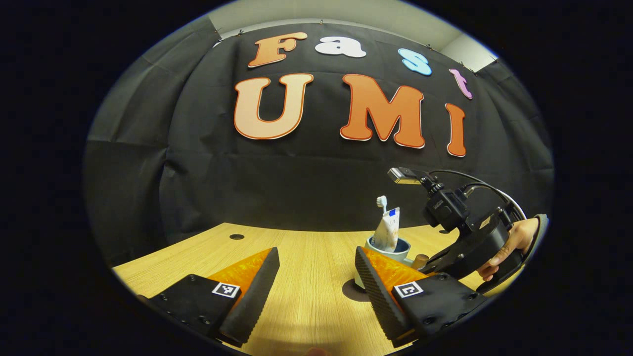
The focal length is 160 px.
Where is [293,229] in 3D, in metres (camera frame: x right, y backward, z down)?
(-0.090, -0.610, 0.217)

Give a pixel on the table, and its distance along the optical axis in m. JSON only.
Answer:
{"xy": [306, 257], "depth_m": 0.404}

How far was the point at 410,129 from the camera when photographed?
1.722 feet

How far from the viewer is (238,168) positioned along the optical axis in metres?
0.544

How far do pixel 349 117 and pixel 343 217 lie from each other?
42.9cm

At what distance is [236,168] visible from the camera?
21.40 inches

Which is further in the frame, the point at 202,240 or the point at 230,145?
the point at 230,145

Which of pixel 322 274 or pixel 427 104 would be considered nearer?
pixel 322 274

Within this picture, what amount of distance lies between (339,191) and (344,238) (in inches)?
7.98

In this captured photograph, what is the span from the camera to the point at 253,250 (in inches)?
16.35

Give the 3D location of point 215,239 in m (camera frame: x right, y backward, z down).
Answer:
(-0.348, -0.436, 0.225)

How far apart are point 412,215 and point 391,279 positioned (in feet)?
2.181

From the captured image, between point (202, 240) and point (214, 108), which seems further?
point (214, 108)

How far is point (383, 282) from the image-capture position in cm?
7.5

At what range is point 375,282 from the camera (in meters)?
0.078

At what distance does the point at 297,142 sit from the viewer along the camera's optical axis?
1.730 feet

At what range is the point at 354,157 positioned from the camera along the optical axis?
1.803 ft

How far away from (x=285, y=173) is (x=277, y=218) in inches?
8.06
